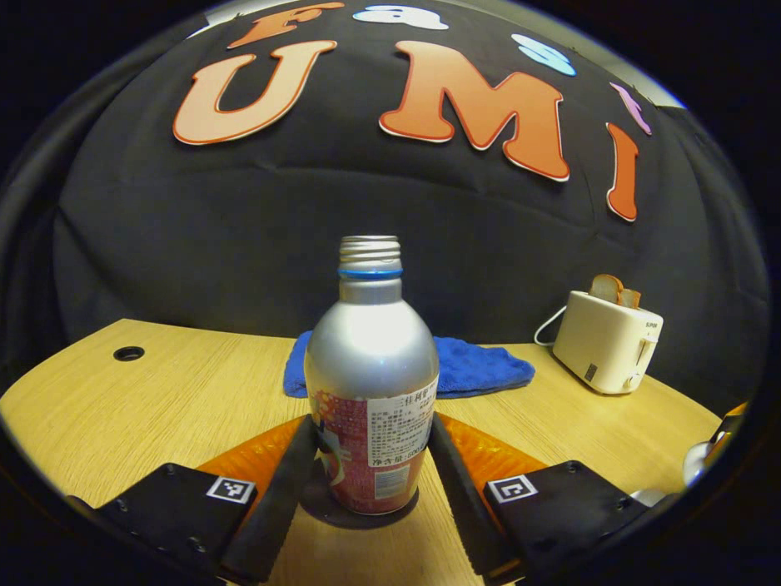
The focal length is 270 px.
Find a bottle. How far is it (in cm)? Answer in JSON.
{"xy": [372, 350], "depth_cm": 9.6}
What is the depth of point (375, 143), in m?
0.334
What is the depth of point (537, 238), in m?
0.429
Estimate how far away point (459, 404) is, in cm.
29.0
